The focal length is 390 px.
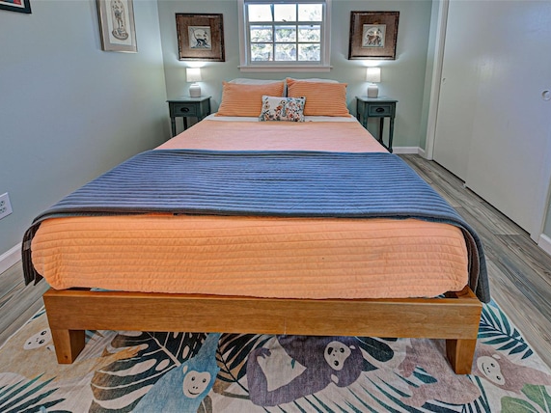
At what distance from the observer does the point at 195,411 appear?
131cm

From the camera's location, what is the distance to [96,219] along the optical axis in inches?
54.9

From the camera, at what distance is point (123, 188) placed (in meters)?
1.63

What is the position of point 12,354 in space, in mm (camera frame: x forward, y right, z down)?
(1560, -1064, 598)

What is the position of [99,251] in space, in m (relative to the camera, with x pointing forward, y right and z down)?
(1.36, -0.62, 0.16)

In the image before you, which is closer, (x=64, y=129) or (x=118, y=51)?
(x=64, y=129)

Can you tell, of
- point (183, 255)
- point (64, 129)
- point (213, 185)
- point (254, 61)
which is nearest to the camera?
point (183, 255)

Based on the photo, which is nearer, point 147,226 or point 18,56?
point 147,226

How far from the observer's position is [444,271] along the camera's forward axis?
4.37 feet

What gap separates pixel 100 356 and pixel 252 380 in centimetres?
62

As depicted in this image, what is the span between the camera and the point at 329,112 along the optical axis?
3671 millimetres

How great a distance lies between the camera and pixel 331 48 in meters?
4.24

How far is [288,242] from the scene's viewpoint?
4.33ft

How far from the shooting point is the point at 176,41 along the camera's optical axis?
4283 mm

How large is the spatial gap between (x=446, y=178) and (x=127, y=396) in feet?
10.8

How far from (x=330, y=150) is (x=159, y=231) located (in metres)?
1.37

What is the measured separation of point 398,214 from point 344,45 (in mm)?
3410

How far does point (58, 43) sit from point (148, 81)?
4.68 ft

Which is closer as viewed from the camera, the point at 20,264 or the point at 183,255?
the point at 183,255

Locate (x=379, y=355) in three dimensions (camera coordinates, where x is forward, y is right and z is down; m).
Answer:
(1.54, 0.42, 0.60)

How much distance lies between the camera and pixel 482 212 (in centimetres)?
290

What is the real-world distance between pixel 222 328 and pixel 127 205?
576mm

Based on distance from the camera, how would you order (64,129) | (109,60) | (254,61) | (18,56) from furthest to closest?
(254,61), (109,60), (64,129), (18,56)
